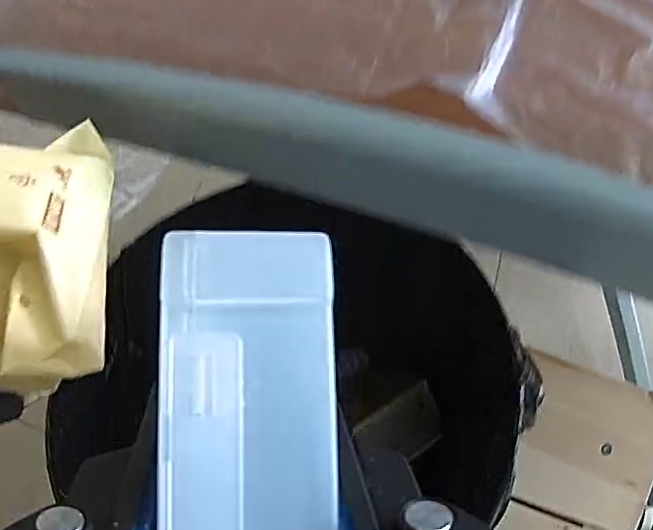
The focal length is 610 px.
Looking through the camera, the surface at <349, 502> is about 84 mm away.
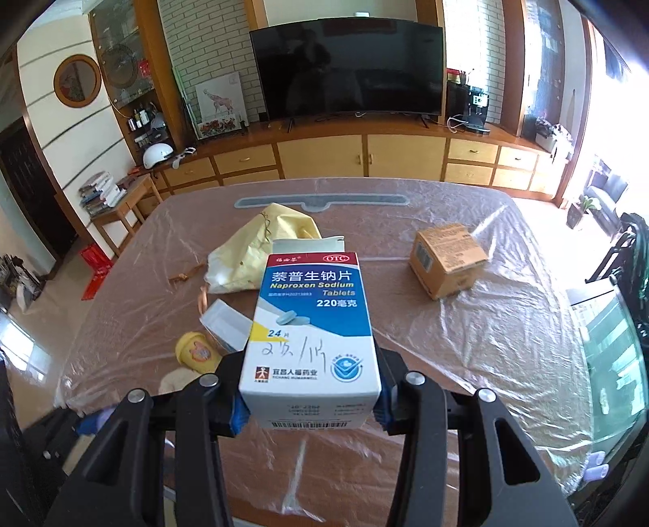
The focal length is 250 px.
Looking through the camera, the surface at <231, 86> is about 1494 mm away.
